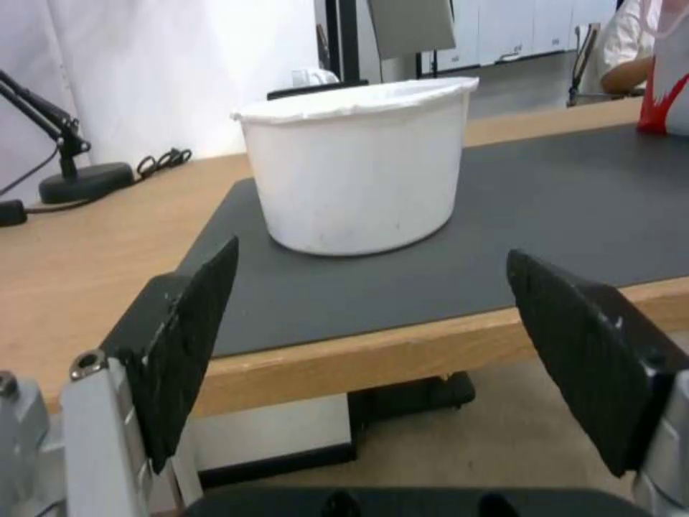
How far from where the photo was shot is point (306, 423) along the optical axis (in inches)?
42.40

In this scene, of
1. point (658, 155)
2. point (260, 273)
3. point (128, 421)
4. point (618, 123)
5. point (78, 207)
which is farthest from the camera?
point (618, 123)

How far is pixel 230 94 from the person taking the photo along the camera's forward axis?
2.517 ft

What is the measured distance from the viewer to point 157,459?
82 mm

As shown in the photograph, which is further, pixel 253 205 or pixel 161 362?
pixel 253 205

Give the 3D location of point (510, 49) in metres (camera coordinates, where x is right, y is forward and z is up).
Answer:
(1.319, 2.733, 1.247)

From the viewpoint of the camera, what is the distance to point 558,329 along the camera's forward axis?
0.096m

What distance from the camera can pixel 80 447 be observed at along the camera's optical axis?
0.202 ft

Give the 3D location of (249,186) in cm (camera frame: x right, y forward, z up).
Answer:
(-14.4, 53.0, 8.4)

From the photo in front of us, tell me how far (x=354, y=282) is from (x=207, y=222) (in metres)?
0.228

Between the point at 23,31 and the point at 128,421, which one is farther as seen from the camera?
the point at 23,31

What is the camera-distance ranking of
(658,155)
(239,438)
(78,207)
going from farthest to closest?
(239,438)
(78,207)
(658,155)

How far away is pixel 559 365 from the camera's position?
9.7cm

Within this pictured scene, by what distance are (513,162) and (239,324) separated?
411 mm

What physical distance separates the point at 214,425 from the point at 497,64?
2.776 meters

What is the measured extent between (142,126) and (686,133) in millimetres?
969

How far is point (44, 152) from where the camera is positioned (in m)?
0.712

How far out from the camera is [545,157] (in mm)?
480

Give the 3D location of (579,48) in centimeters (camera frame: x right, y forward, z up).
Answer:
(141.1, 206.3, 94.7)

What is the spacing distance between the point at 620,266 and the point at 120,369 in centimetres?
29.5

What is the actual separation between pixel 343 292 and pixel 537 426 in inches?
45.75

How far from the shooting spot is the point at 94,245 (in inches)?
15.55

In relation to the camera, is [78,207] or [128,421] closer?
[128,421]
